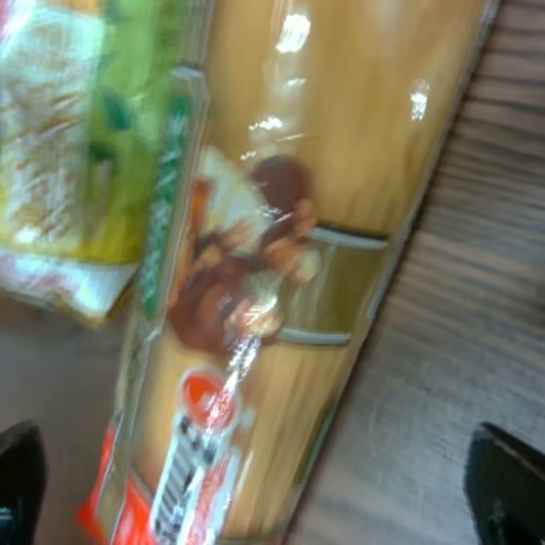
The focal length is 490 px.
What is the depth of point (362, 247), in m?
0.120
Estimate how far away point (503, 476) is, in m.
0.082
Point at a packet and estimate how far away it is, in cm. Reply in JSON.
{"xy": [317, 99], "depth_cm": 10.8}
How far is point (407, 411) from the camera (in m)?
0.144
